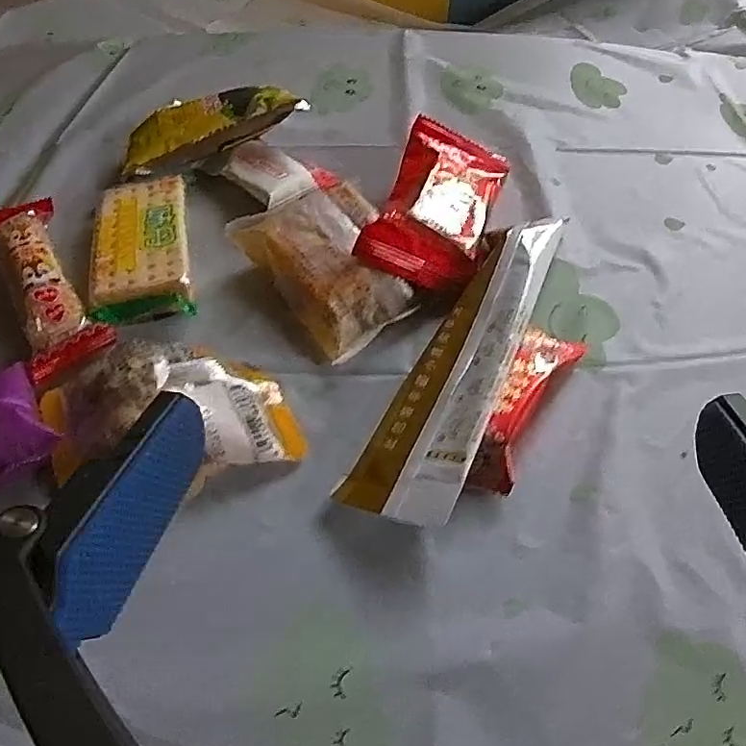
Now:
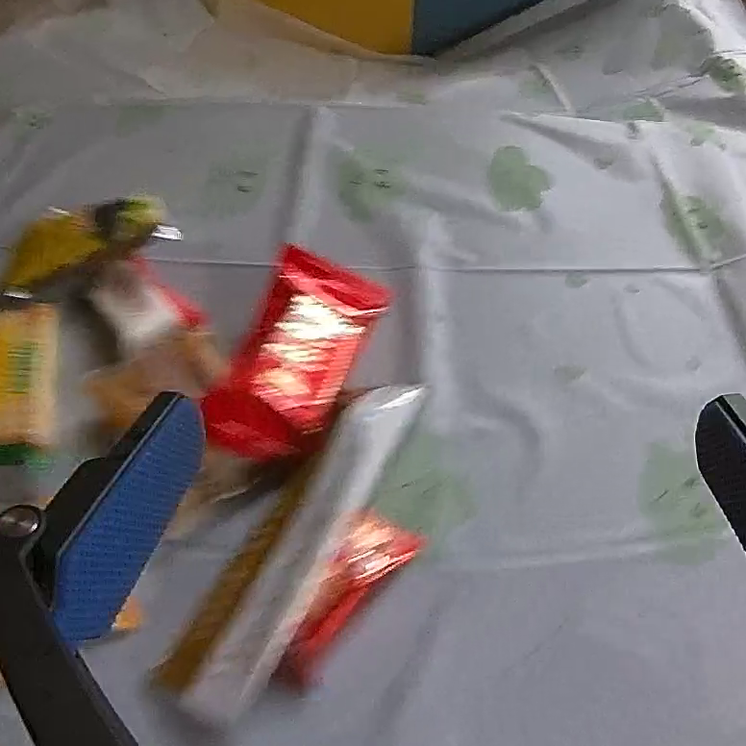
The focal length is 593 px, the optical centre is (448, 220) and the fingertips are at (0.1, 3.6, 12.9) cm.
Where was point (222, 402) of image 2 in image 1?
[386, 233]
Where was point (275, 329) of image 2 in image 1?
[423, 177]
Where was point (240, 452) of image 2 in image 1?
[407, 277]
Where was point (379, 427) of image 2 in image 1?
[536, 247]
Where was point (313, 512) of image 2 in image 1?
[492, 317]
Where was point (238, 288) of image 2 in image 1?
[367, 161]
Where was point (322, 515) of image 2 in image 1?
[502, 316]
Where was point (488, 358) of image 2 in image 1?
[604, 211]
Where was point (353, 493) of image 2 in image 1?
[526, 298]
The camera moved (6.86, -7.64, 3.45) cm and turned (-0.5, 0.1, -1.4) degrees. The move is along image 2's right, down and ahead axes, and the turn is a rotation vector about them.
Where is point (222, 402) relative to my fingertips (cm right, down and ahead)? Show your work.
Match in image 1: (386, 233)
Lens distortion: too large to triangulate
Depth ≈ 23.1 cm
Right of the camera ≈ -9.6 cm
Down from the camera ≈ 7.7 cm
Offset = (right, down, depth) - fingertips = (-9.6, 7.7, 23.1) - (0.1, 3.6, 12.9) = (-9.7, 4.1, 10.2) cm
Is that point where the fingertips would close? no
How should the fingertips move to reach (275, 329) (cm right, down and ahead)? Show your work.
Match in image 1: (423, 177)
Lens distortion: small
Corrected for the turn = (423, 177) rotated by (0.5, -0.1, 1.4) degrees = (423, 171)
Shift in y = 171 - 329 = -158 px
Pixels from centre = 171 - 220 = -49 px
Depth = (focal length * move down - pixels from centre * move ahead) / shift = (593 * (-7.64) - (-49) * 3.45) / (-158) = (-4530.52 - (-169.05)) / (-158) = -4361.47 / (-158) = 27.6 cm
Right of the camera ≈ -8.4 cm
Down from the camera ≈ 5.3 cm
Offset = (right, down, depth) - fingertips = (-8.4, 5.3, 27.6) - (0.1, 3.6, 12.9) = (-8.5, 1.7, 14.7) cm
Is that point where the fingertips would close? no
